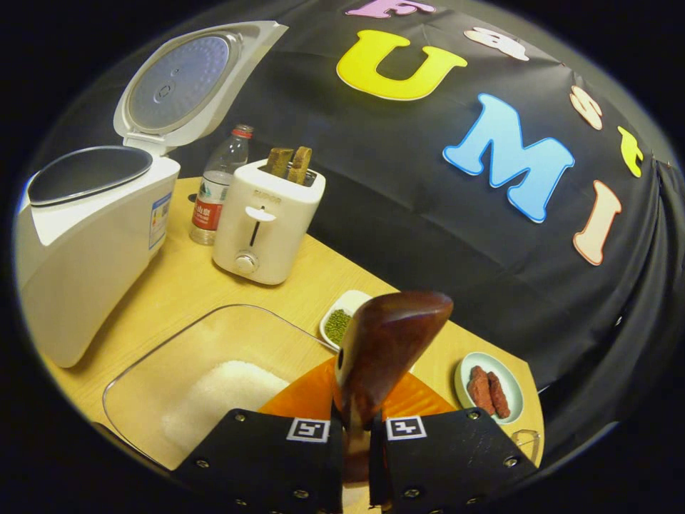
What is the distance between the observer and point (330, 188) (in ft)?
1.807

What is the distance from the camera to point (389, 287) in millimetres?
491

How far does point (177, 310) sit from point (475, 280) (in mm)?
642

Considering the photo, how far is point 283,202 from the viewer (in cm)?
24.5

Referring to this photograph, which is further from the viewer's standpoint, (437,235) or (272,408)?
(437,235)

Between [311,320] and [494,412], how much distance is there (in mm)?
364

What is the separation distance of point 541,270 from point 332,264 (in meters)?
0.594

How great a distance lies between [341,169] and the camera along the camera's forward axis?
20.81 inches

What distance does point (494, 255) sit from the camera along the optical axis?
513mm

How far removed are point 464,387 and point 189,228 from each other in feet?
1.782

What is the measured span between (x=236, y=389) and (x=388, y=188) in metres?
0.532

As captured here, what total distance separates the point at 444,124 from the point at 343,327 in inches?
22.10

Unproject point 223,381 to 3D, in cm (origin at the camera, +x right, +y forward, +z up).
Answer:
(-11.8, 17.1, -13.6)

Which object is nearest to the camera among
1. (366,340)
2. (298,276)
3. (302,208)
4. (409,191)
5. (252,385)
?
(366,340)

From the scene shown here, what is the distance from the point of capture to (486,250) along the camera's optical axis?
51.4cm

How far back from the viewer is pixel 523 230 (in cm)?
47.3

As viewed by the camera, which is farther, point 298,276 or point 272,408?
point 298,276

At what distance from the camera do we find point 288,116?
1.624ft

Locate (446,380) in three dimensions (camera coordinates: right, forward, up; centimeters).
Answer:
(16.5, 29.4, -22.6)

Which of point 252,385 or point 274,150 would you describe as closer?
point 252,385

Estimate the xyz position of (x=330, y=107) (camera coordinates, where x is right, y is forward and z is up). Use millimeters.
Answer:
(-39, 471, 434)

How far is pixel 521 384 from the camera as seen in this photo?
1.104ft

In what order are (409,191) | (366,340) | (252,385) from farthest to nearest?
1. (409,191)
2. (252,385)
3. (366,340)
